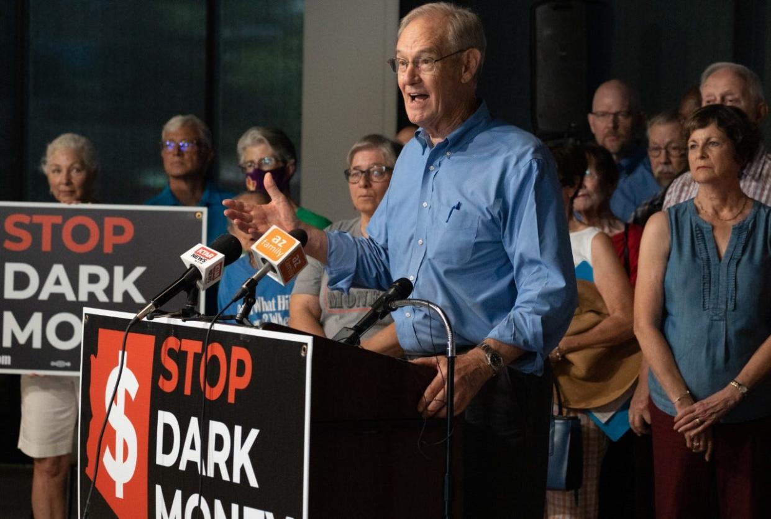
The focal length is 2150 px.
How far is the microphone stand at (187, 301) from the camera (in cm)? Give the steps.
Edges: (147, 318), (204, 315)
True span across the line of sight ≈ 11.6 cm
Span in pixels = √((204 − 147)² + (318 − 315)²) = 57 px
Distance = focal length × true span ÷ span in pixels = 2150 × 11.6 ÷ 57 = 437.5 cm
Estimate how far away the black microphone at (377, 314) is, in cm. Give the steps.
Edges: (342, 342), (410, 280)
True span across the line of sight ≈ 17.6 cm
Span in pixels = √((410 − 342)² + (342 − 280)²) = 92 px
Distance = focal length × true span ÷ span in pixels = 2150 × 17.6 ÷ 92 = 411.3 cm
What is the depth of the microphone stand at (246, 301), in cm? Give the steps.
Edges: (251, 277), (245, 325)
True span across the line of sight ≈ 9.2 cm
Span in pixels = √((251 − 245)² + (325 − 277)²) = 48 px
Distance = focal length × true span ÷ span in pixels = 2150 × 9.2 ÷ 48 = 412.1 cm
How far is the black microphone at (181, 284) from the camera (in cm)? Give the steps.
Edges: (133, 322), (238, 239)
True span across the line of sight ≈ 26.2 cm
Span in pixels = √((238 − 133)² + (322 − 239)²) = 134 px
Distance = focal length × true span ÷ span in pixels = 2150 × 26.2 ÷ 134 = 420.4 cm
